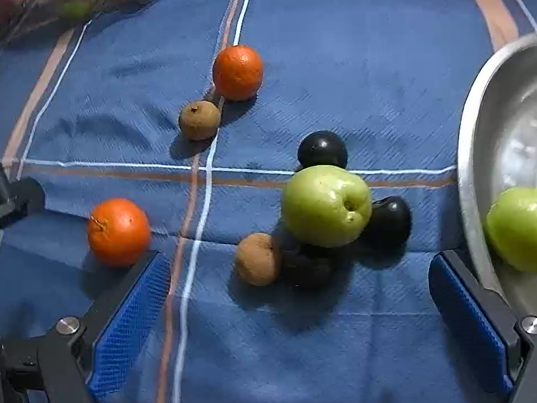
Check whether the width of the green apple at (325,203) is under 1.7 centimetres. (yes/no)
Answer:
no
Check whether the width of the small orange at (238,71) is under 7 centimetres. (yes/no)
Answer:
yes
